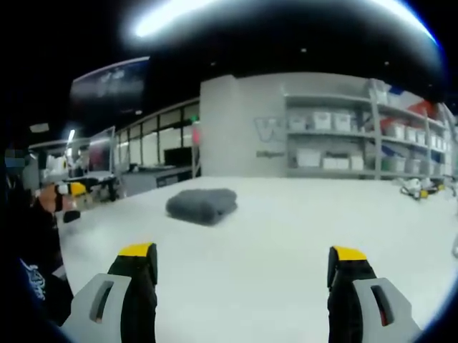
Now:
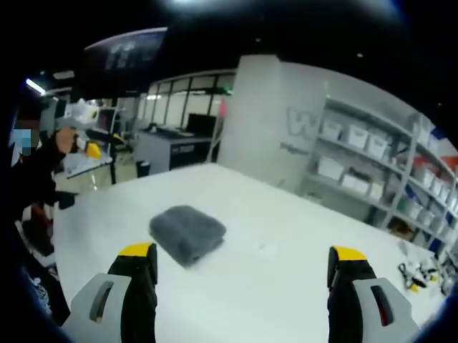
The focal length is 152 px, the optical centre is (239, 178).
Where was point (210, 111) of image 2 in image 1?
[183, 143]
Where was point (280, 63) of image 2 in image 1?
[237, 80]
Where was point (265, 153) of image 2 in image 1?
[245, 166]
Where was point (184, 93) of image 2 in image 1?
[154, 133]
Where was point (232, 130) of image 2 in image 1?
[209, 153]
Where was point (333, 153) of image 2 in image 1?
[306, 145]
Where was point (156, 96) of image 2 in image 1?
[128, 142]
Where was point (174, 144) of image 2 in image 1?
[160, 177]
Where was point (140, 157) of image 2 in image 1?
hidden
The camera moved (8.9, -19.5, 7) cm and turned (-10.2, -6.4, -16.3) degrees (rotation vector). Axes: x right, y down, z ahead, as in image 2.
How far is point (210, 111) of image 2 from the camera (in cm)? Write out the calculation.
Match in image 1: (183, 143)
Lens distortion: too large to triangulate
Depth by eye ≈ 364.8 cm
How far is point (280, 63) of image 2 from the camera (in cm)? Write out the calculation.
Match in image 1: (237, 80)
Lens distortion: too large to triangulate
Depth by eye ≈ 215.8 cm
